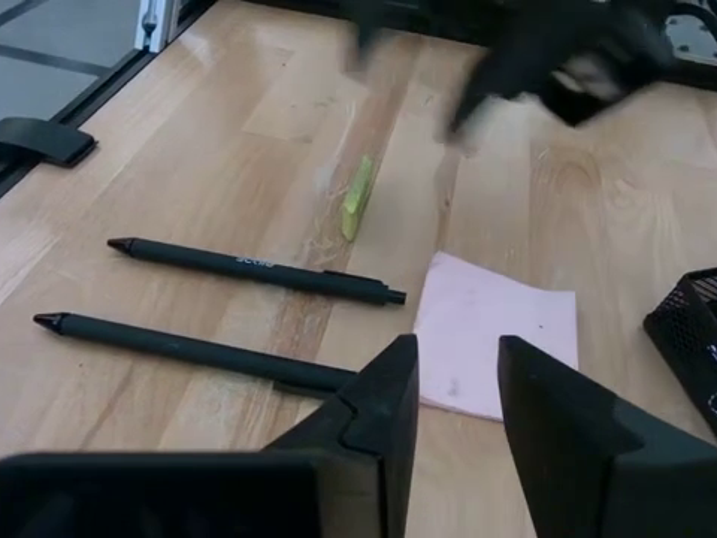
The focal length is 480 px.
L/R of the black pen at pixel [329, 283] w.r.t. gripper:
left
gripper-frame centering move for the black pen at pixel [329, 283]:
4.9 cm to the left, 3.0 cm down
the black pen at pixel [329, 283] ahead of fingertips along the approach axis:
11.6 cm
